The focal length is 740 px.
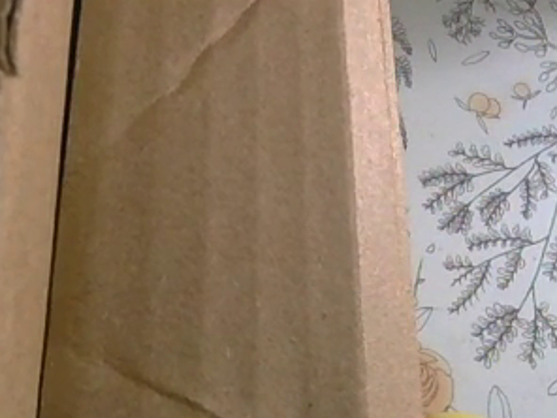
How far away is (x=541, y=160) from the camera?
0.30m

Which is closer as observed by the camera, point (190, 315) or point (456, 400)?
point (190, 315)

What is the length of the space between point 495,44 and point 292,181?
0.25m

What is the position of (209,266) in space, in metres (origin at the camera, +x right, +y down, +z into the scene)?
(-0.009, 0.007, 0.092)

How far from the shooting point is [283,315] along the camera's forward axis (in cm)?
9.1

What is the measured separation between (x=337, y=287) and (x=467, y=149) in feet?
0.72

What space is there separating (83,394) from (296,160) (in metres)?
0.04

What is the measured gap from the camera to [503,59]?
31.7cm

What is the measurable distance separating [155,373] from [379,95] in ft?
0.16

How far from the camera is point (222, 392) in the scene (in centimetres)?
8.6

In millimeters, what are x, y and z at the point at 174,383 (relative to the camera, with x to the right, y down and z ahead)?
(-12, 20, 86)

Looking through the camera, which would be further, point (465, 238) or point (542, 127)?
point (542, 127)

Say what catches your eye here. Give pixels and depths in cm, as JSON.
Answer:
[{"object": "box", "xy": [211, 206], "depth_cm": 9.5}]

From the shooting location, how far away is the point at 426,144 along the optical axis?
297 mm

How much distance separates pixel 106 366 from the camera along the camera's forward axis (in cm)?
8.6

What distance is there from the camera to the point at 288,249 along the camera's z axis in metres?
0.09

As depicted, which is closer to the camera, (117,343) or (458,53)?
(117,343)

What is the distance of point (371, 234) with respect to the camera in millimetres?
97
